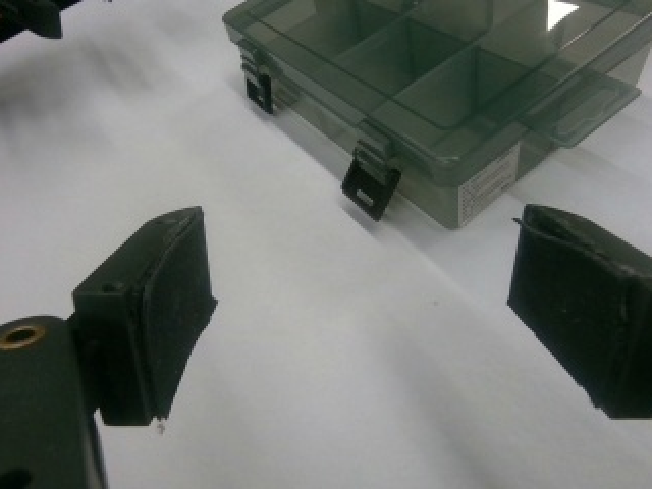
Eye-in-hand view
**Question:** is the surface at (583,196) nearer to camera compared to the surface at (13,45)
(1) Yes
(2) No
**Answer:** 1

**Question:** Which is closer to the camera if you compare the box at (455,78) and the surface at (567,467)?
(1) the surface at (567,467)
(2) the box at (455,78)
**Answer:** 1

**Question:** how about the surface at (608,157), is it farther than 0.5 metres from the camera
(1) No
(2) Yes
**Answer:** 1

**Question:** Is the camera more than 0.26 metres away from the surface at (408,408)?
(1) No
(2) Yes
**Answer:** 1

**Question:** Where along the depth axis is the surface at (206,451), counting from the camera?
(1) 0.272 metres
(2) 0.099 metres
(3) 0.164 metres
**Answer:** 3

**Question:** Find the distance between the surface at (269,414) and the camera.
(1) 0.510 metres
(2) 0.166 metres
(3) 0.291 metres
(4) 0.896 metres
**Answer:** 2

